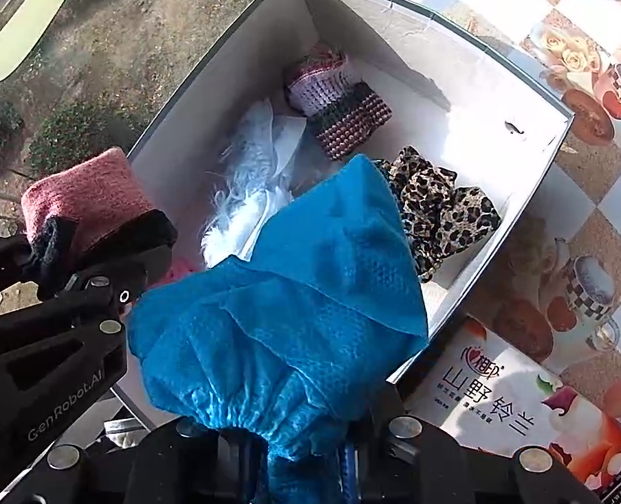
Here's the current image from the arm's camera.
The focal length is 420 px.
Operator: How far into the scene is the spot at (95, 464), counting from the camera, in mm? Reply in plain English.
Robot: It's about 70 mm away.
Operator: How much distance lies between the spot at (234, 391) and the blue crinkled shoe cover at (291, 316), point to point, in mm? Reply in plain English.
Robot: Around 19 mm.
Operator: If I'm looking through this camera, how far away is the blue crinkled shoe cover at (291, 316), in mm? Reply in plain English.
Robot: The blue crinkled shoe cover at (291, 316) sits about 83 mm away.
